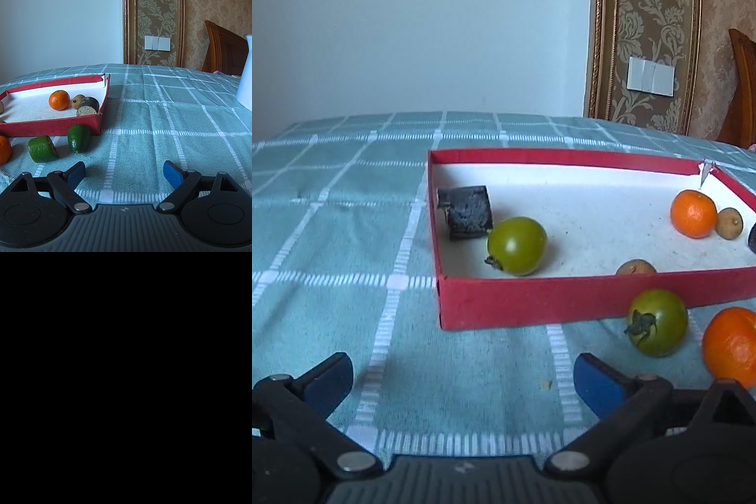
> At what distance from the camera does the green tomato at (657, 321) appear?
The camera is 16.5 cm from the green tomato at (657, 321).
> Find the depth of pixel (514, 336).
It's roughly 18.4 cm from the lens.
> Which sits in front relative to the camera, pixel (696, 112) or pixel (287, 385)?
Pixel (287, 385) is closest.
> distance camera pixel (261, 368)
Roughly 14.4 cm.
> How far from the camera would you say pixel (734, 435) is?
6.0 cm or so.
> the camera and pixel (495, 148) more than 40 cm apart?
No
